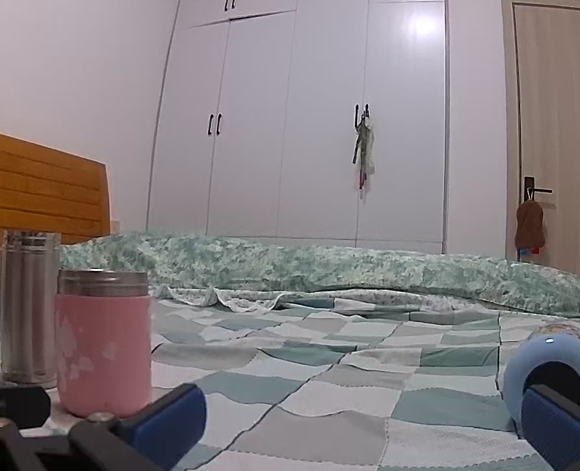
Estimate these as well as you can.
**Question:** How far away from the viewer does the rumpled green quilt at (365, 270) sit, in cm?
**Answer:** 120.6 cm

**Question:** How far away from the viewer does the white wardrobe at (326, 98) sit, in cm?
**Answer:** 254.2 cm

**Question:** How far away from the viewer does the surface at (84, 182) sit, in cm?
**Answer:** 228.1 cm

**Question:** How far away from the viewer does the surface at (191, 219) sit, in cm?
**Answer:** 276.8 cm

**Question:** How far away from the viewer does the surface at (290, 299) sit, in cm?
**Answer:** 116.8 cm

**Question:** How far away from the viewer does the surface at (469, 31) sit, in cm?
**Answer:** 230.2 cm

